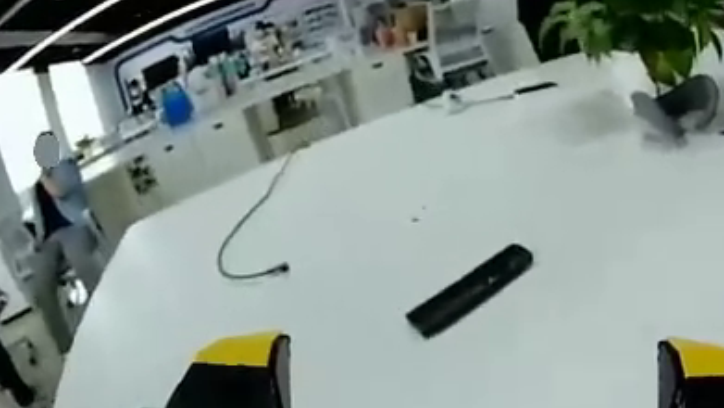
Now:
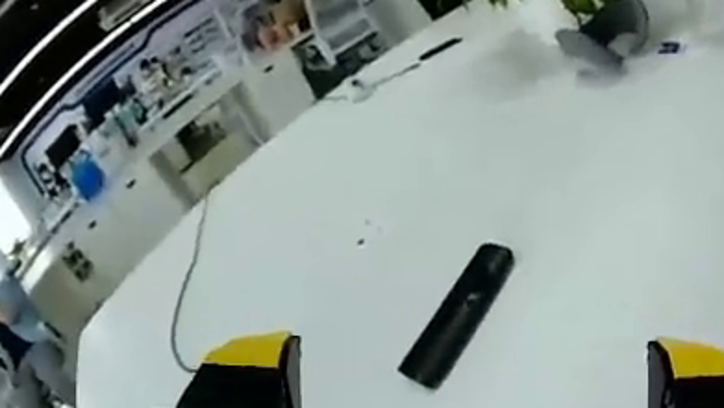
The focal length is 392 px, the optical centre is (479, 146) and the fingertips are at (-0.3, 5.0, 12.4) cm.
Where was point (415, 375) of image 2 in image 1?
[420, 324]
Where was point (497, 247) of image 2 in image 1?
[522, 249]
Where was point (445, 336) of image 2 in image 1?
[455, 302]
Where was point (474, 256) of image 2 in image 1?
[501, 252]
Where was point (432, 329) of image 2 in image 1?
[445, 294]
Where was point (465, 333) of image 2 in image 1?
[473, 303]
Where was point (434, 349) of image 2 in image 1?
[442, 309]
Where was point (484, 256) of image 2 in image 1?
[508, 254]
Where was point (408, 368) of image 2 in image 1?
[415, 316]
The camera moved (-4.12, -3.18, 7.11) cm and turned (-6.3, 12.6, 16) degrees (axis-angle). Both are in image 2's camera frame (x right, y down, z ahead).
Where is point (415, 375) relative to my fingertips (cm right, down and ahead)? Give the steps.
In image 1: (420, 324)
Lens distortion: too large to triangulate
Depth by eye ≈ 27.9 cm
Right of the camera ≈ -5.3 cm
Down from the camera ≈ 18.7 cm
Offset = (right, down, depth) − fingertips = (-5.3, 18.7, 27.9) − (-0.3, 5.0, 12.4) = (-5.0, 13.7, 15.5) cm
Between the fingers? no
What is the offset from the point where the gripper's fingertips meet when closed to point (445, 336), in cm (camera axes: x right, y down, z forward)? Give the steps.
In image 1: (455, 302)
Lens distortion: too large to triangulate
Depth by eye ≈ 30.3 cm
Right of the camera ≈ -2.9 cm
Down from the camera ≈ 16.0 cm
Offset = (right, down, depth) − fingertips = (-2.9, 16.0, 30.3) − (-0.3, 5.0, 12.4) = (-2.6, 11.0, 17.9) cm
Between the fingers? no
